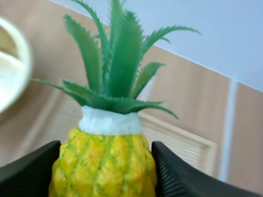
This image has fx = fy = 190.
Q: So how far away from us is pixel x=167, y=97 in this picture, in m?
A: Roughly 0.332 m.
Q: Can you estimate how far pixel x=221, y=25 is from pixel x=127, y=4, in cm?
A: Estimated: 15.2 cm.
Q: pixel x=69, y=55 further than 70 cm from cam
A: no
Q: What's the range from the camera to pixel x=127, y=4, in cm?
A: 30.4 cm from the camera.
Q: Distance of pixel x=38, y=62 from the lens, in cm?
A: Approximately 30.3 cm.
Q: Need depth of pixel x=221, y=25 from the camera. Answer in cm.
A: Looks like 28.2 cm.
